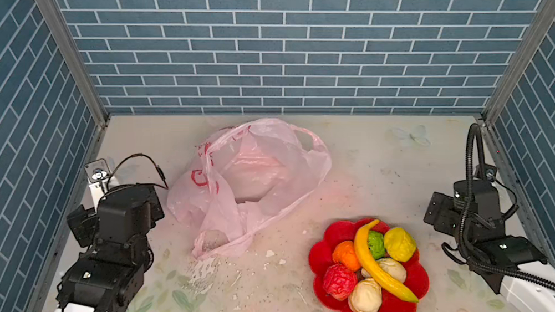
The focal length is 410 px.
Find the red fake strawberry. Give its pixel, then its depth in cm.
(339, 280), 83.3 cm
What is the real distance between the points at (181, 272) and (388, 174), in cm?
58.7
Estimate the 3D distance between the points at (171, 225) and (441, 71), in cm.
84.0
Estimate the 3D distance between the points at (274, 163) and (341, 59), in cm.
33.7
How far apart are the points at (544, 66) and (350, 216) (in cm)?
61.7
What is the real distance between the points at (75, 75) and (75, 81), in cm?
1.5
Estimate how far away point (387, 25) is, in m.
1.037
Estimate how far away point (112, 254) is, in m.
0.549
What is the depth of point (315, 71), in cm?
114.6
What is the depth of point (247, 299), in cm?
88.5
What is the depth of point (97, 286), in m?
0.503
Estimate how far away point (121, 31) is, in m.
1.046
